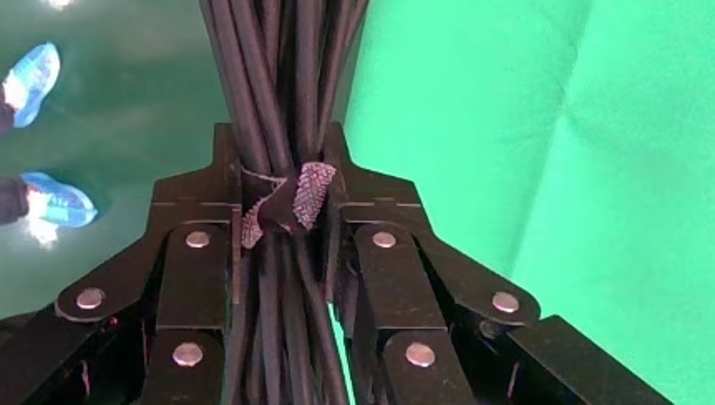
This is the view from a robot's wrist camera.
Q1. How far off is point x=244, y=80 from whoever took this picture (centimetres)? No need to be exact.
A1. 14 centimeters.

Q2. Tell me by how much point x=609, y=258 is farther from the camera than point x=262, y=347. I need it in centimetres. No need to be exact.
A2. 23 centimeters.

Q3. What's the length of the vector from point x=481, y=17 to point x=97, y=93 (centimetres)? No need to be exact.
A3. 122 centimeters.

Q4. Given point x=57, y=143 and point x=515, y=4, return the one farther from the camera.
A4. Point x=57, y=143.

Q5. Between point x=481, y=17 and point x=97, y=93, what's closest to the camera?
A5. Point x=481, y=17.

